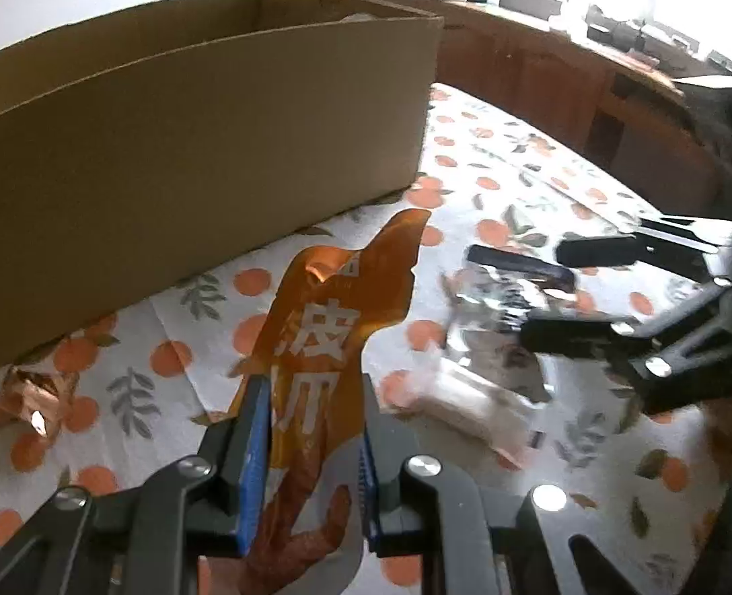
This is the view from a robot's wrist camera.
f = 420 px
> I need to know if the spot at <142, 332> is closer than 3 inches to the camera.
no
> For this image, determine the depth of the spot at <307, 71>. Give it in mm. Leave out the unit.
170
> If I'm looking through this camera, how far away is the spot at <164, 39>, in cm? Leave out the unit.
28.6
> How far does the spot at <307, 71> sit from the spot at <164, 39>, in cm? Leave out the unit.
22.9
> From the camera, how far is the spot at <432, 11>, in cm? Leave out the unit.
136.6
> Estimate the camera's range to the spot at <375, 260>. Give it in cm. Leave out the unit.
12.5
